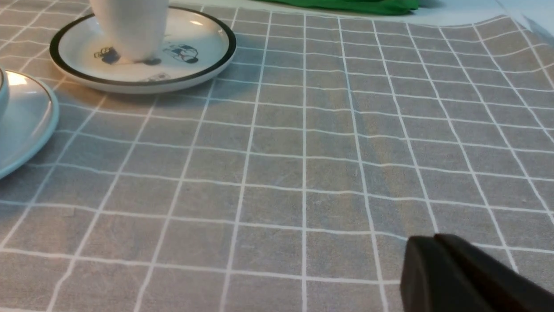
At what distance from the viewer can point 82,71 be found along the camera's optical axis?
410 millimetres

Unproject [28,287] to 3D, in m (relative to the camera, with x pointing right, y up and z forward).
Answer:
(-0.148, -0.078, 0.242)

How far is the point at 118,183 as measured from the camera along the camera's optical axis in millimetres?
310

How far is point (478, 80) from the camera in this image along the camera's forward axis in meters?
0.472

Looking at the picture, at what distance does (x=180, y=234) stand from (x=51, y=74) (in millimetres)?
250

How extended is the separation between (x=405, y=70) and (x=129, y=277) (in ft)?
1.240

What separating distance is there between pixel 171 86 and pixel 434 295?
33.9cm

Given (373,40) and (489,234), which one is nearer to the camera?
(489,234)

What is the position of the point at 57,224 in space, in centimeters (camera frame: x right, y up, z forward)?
(-14.9, -4.7, 27.7)

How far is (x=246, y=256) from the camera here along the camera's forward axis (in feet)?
0.883

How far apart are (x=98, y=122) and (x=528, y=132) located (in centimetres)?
41.2

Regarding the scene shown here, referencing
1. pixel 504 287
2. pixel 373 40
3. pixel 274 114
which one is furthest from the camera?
pixel 373 40

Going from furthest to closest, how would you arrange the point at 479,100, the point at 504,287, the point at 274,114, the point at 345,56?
the point at 345,56
the point at 479,100
the point at 274,114
the point at 504,287

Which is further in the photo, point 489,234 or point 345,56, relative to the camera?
point 345,56

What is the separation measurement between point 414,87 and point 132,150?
0.997 feet

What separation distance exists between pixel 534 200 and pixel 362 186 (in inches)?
5.62

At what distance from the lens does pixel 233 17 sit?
1.835 feet

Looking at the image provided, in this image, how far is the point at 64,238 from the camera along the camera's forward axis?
0.270 meters

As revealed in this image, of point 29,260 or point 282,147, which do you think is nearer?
point 29,260

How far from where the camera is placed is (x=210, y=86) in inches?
16.69

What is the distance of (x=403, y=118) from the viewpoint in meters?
0.402

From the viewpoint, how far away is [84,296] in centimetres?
24.0

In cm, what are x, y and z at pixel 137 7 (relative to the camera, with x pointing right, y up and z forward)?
(-13.2, 14.0, 38.8)
